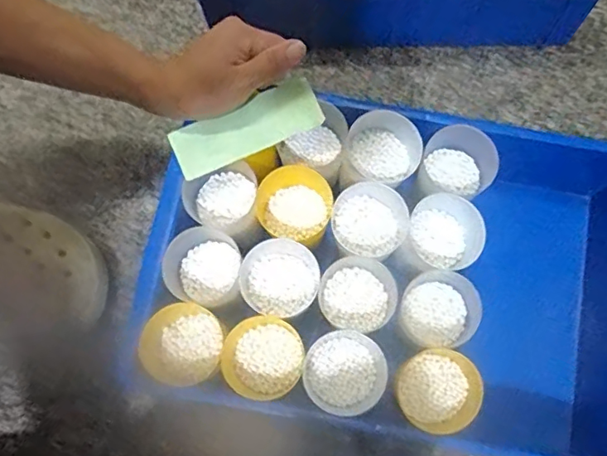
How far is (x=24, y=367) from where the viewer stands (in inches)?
19.97

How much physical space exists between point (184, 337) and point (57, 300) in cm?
13.8

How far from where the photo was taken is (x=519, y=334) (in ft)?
1.664

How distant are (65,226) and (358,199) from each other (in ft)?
0.919

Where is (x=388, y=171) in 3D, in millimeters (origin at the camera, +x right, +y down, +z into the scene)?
(76, -50, 462)

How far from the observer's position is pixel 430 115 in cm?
44.3

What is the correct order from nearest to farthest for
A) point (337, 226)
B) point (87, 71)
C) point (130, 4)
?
point (87, 71) < point (337, 226) < point (130, 4)

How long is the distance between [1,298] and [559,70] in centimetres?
61.1

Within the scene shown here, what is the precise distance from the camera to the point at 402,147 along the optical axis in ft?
1.535

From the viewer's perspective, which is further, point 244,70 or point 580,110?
point 580,110

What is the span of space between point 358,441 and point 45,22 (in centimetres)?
42.5

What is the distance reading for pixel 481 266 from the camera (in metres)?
0.524

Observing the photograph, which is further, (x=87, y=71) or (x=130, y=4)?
(x=130, y=4)

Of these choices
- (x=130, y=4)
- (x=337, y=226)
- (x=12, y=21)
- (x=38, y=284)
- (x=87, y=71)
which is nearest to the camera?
(x=12, y=21)

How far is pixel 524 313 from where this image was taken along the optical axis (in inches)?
19.95

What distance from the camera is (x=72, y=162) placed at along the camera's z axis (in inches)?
22.43

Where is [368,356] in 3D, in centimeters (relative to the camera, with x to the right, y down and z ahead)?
(5.5, 10.8, 43.2)

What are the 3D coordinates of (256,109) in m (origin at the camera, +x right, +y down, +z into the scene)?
(-0.039, -0.098, 0.448)

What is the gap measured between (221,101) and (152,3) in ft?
0.887

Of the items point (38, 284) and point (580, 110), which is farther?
point (580, 110)

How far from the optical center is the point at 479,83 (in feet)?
1.844

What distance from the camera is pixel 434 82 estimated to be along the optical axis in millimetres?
566

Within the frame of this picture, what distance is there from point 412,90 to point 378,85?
0.125ft
